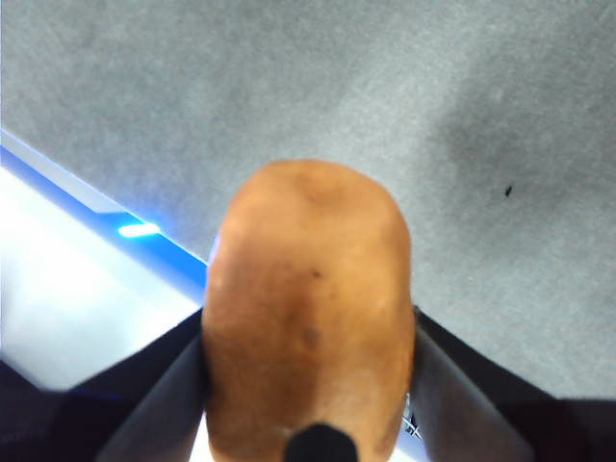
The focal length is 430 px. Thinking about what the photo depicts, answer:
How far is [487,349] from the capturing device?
0.243 metres

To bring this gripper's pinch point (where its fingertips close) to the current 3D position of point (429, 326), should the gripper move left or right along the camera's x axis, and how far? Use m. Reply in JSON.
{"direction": "right", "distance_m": 0.030}

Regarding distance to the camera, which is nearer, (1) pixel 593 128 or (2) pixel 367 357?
(2) pixel 367 357

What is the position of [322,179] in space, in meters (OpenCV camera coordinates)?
(0.002, -0.012, 0.104)

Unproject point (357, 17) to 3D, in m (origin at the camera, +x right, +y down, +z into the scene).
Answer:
(0.022, -0.111, 0.228)

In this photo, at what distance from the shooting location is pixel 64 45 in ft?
0.883

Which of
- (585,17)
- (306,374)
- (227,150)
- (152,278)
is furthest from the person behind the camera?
(152,278)

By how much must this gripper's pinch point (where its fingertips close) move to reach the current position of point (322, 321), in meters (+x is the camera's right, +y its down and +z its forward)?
(0.002, -0.007, -0.047)

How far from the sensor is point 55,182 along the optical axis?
0.962 feet

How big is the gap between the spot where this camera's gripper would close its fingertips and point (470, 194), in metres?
0.135

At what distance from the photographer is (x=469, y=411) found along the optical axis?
0.088 m

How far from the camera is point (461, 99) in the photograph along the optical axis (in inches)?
8.80

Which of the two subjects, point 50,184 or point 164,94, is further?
point 50,184

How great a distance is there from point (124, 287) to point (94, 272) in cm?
2.4

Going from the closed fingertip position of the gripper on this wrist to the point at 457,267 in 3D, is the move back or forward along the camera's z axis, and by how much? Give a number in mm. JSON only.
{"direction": "forward", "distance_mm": 105}

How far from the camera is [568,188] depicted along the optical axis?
8.64 inches

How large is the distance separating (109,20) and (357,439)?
0.893 feet

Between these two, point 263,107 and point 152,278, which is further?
point 152,278

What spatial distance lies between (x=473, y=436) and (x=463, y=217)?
0.162m

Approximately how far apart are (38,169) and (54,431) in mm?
293

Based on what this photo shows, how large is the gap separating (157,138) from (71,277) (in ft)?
0.396

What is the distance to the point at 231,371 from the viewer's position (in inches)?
3.69

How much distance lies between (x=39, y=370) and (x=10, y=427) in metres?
0.330

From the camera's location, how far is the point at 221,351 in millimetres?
95

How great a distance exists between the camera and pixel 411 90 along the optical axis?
0.749 ft

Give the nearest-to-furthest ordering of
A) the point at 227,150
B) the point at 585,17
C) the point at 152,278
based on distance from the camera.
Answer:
the point at 585,17, the point at 227,150, the point at 152,278

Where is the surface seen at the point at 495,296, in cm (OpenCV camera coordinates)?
(9.8, 3.7, 23.7)
